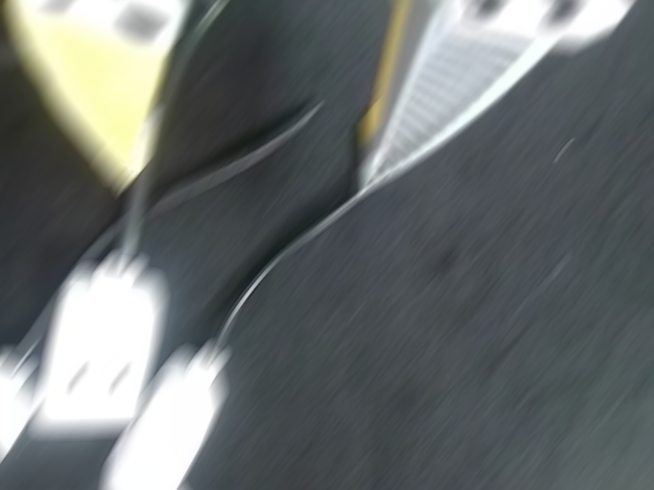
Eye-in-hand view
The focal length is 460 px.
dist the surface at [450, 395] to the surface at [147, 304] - 14 cm
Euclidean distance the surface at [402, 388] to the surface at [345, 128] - 11 cm
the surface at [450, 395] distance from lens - 21 cm
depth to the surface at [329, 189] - 17 cm
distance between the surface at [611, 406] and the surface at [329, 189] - 19 cm
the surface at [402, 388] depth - 20 cm
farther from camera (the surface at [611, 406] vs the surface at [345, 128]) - The surface at [611, 406]
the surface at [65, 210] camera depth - 15 cm
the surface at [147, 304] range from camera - 15 cm
